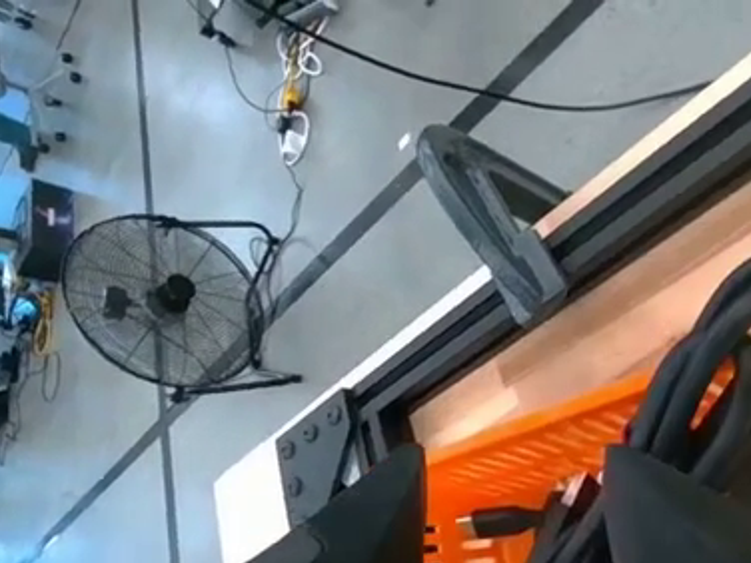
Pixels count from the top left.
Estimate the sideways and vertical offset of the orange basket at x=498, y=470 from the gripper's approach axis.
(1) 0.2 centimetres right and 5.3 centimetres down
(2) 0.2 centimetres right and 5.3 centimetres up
(1)
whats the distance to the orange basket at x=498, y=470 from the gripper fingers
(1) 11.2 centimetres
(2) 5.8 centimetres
(1)
